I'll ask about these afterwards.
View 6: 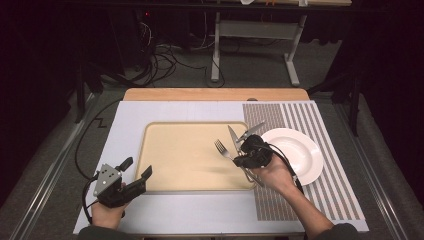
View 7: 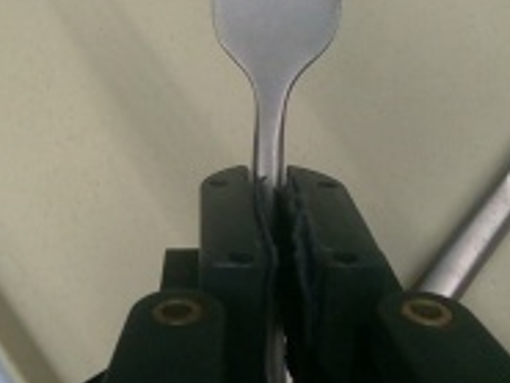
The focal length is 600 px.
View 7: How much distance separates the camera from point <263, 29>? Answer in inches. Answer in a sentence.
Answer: Point <263, 29> appears at a camera distance of 4.1 inches.
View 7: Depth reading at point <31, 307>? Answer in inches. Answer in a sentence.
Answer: Measured from the camera, point <31, 307> is 6.3 inches away.
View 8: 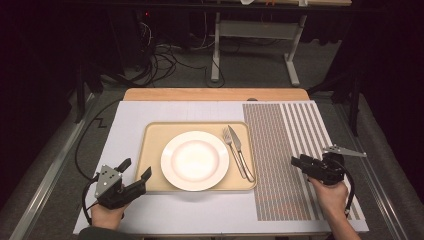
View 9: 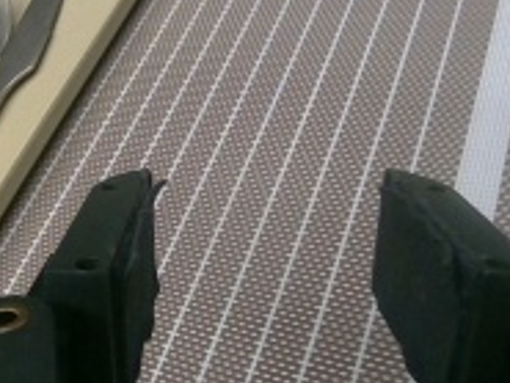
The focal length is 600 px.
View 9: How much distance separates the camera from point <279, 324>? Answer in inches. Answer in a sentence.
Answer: Along the camera's viewing axis, point <279, 324> is 6.2 inches out.
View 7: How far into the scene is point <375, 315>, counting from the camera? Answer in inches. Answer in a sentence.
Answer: From where the picture was taken, point <375, 315> is about 2.8 inches away.
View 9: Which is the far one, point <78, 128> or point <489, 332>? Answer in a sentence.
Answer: Of point <78, 128> and point <489, 332>, the one sitting further away is point <78, 128>.
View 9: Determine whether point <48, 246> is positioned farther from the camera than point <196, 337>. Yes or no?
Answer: Yes
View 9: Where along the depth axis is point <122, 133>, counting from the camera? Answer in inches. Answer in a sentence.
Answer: Point <122, 133> has a depth from the camera of 8.6 inches.
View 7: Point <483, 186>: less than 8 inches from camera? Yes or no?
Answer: Yes
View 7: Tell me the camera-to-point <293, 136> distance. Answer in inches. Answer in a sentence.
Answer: Looking through the camera, point <293, 136> is about 6.7 inches away.
